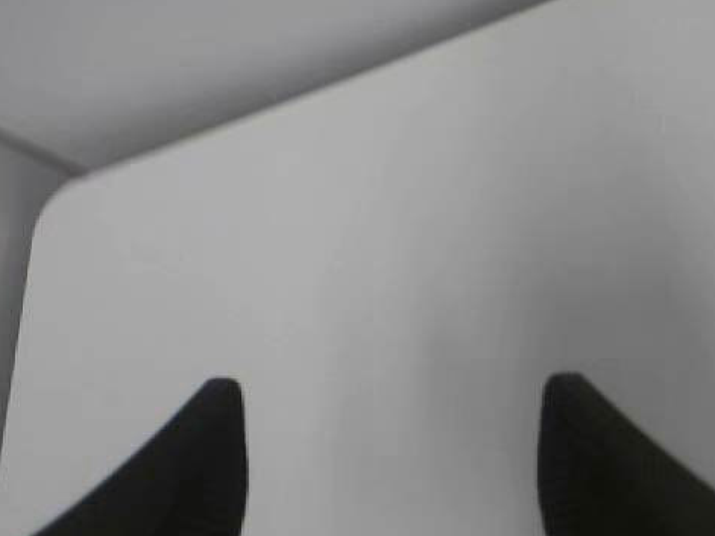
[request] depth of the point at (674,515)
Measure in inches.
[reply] Around 3.2 inches
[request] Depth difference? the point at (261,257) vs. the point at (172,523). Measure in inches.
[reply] Around 8.8 inches
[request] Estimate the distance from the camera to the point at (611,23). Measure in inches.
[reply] Around 10.5 inches
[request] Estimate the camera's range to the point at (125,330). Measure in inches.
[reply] Around 13.3 inches
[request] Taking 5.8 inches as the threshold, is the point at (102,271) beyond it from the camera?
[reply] Yes
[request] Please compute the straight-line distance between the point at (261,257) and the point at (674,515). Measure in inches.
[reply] Around 9.6 inches
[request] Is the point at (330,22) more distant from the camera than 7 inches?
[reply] Yes
